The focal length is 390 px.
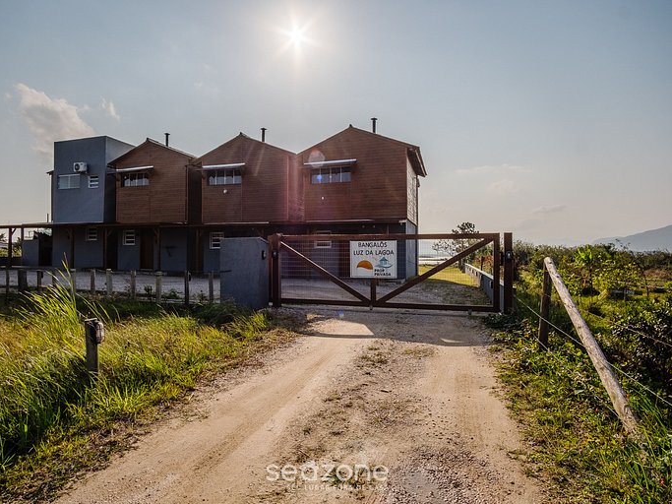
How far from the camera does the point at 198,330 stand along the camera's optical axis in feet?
23.1

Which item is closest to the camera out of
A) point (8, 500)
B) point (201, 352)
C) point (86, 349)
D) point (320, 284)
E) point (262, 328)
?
point (8, 500)

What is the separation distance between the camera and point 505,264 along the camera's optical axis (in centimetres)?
884

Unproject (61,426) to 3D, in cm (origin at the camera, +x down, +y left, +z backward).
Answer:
(169, 266, -368)

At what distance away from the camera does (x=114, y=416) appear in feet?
12.9

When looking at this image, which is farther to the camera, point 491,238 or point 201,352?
point 491,238

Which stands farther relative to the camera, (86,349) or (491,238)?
(491,238)

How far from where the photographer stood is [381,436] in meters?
3.53

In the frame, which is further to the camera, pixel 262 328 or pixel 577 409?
pixel 262 328

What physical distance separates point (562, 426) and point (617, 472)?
32.1 inches

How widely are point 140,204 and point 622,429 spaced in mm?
26715

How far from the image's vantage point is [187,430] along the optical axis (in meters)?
3.70

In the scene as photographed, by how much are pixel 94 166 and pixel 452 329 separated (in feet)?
90.3

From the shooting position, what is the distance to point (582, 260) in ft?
48.8

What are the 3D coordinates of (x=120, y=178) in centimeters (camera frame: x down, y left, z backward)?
(-491, 1444, -2547)

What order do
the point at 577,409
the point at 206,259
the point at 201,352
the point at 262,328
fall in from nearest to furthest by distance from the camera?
the point at 577,409 < the point at 201,352 < the point at 262,328 < the point at 206,259

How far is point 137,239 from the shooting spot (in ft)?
82.7

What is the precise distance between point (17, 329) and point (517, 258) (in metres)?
23.6

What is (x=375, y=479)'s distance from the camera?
9.43 ft

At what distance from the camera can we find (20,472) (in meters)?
3.02

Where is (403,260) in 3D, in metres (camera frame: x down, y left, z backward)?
(0.42, -3.42, -19.57)

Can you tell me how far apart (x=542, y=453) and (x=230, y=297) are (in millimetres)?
7815

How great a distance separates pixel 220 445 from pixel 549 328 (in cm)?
568
